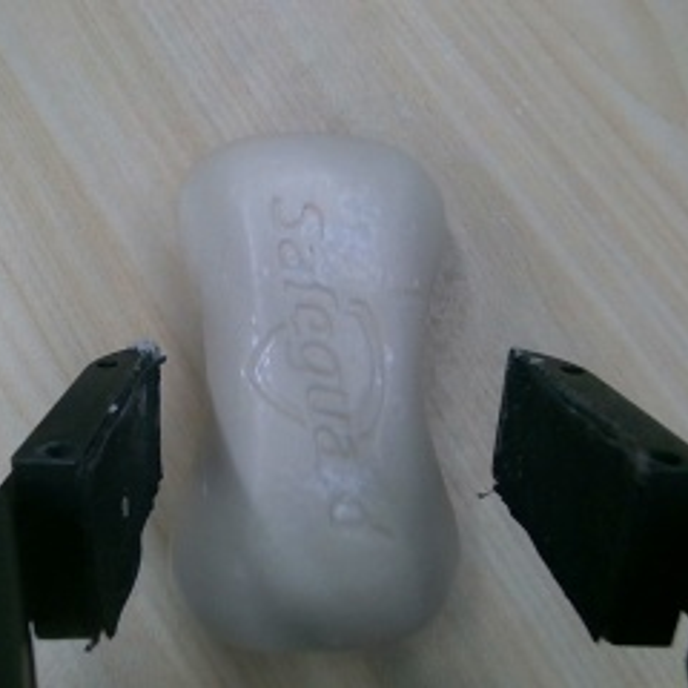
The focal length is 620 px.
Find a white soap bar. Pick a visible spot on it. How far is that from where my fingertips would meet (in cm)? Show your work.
Where the fingertips would meet: at (317, 391), depth ≈ 11.2 cm
White soap bar: at (316, 543), depth ≈ 9.6 cm
Forward = object depth − fingertip depth = 9.6 − 11.2 = -1.6 cm
Right of the fingertips ≈ -0.1 cm
Down from the fingertips ≈ 2.2 cm
Total distance = √(forward² + right² + down²) = √((-1.6)² + (-0.1)² + 2.2²) = 2.7 cm
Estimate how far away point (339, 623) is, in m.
0.10
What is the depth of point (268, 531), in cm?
9.7
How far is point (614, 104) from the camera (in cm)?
14.6
